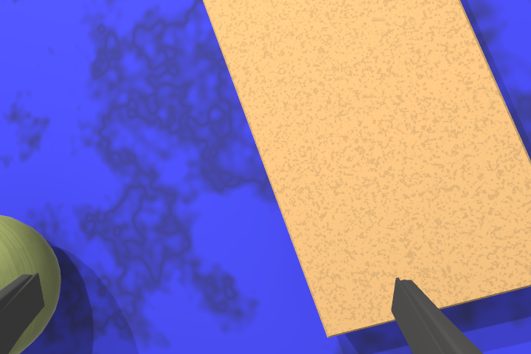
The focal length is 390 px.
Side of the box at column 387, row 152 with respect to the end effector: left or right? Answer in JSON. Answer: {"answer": "right"}
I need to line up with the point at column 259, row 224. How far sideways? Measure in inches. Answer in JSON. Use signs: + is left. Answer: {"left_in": -0.5}
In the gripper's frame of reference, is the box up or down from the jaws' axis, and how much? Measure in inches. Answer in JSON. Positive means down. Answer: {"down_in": -1.2}
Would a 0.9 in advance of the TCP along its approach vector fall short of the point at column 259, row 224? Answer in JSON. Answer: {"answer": true}
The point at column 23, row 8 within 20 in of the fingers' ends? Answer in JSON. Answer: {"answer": true}
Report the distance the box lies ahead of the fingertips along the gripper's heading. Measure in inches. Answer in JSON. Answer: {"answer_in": 1.3}
